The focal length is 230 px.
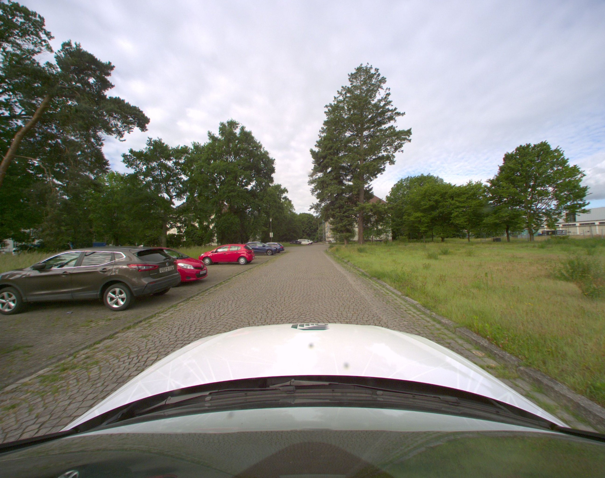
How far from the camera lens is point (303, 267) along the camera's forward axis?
12.8 m

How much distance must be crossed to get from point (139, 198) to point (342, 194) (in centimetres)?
2905

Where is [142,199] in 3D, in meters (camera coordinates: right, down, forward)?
(-22.97, -5.21, 31.64)

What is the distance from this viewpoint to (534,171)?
23711 millimetres

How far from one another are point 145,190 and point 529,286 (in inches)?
1433

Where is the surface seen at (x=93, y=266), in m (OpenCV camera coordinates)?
(-5.44, 0.73, 5.76)

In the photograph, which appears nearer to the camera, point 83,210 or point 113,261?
point 113,261

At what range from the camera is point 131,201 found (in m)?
29.4

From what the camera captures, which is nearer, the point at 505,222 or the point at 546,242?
the point at 546,242

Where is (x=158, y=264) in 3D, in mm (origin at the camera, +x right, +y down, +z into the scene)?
(-4021, 712, 6138)

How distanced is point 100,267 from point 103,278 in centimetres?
35

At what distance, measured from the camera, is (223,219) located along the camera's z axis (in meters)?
43.4

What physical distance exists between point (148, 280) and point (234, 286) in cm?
292

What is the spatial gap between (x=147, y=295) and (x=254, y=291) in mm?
2741

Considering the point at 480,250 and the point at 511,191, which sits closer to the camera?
the point at 480,250

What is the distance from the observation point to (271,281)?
8704 millimetres

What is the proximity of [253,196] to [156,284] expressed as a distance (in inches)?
2018

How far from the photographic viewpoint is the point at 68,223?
70.5ft

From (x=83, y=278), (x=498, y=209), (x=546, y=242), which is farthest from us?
(x=498, y=209)

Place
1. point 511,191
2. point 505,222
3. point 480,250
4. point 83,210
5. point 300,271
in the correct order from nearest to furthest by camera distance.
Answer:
1. point 300,271
2. point 480,250
3. point 511,191
4. point 505,222
5. point 83,210

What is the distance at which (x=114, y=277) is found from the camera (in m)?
5.65

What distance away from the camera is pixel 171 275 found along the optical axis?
6672 mm
